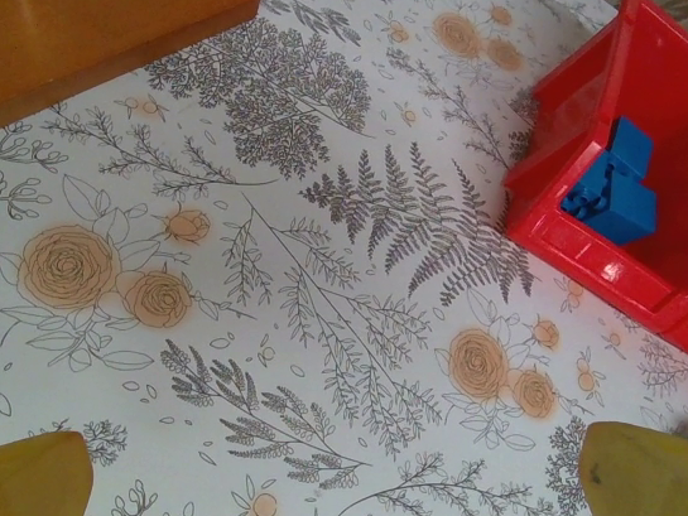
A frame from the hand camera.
From where the picture was taken, the surface at (309, 401) is about 0.235 meters away.
Behind the surface at (256, 472), at a greater camera distance, sits the surface at (365, 157), by 0.081 meters.
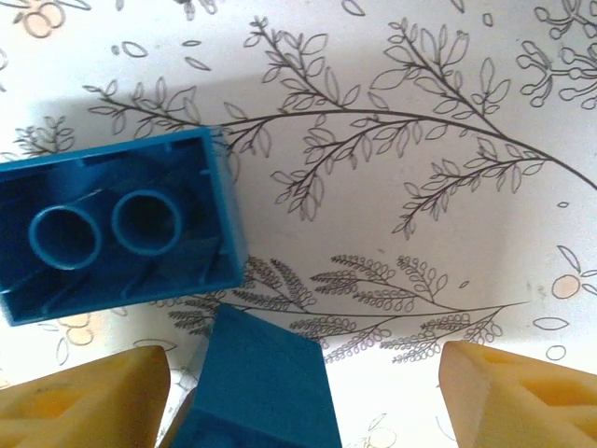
From where the picture was taken, the surface at (448, 121) is about 0.091 meters away.
